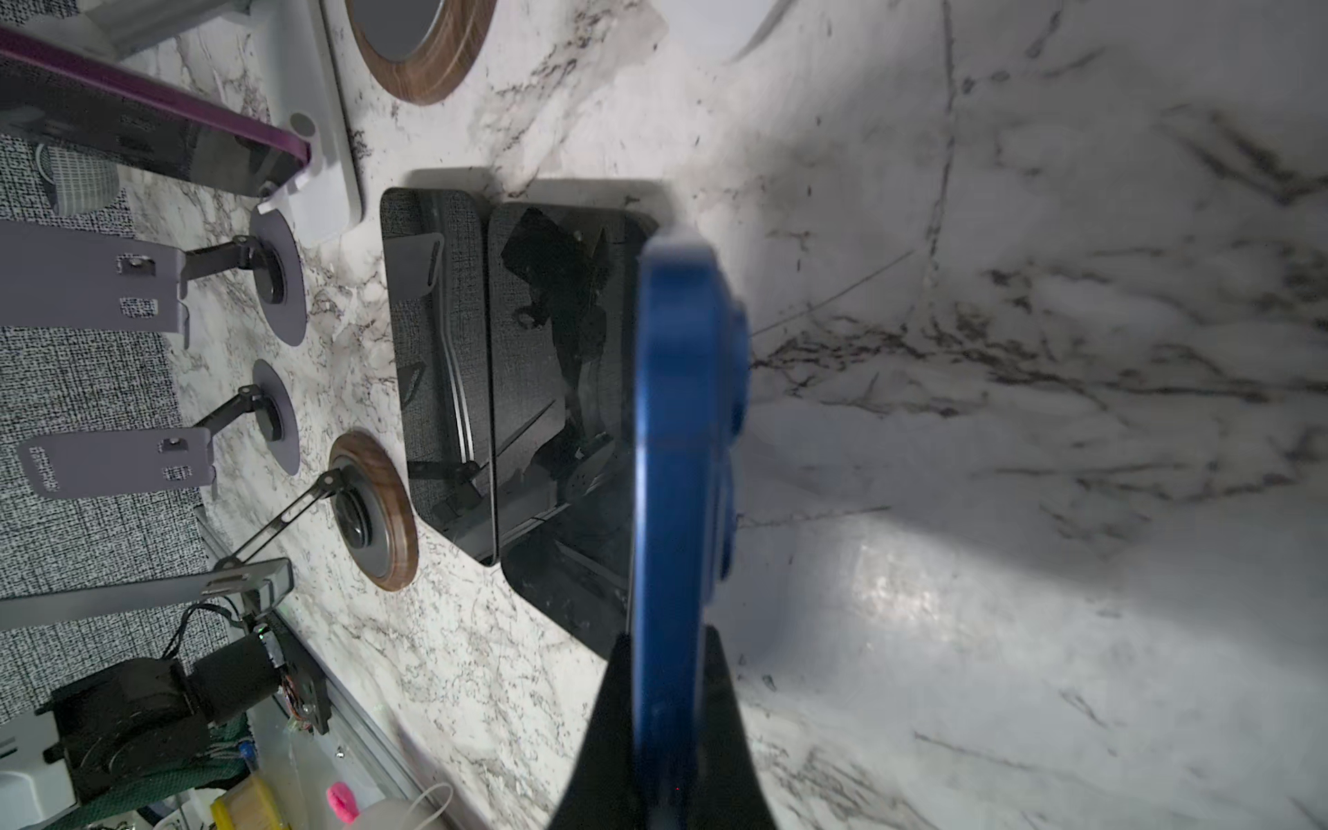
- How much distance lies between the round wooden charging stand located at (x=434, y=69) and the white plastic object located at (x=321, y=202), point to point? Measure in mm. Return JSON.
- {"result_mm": 108}
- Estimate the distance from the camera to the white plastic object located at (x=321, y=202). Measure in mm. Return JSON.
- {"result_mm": 226}
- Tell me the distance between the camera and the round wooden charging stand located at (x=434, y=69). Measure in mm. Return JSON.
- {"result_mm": 161}
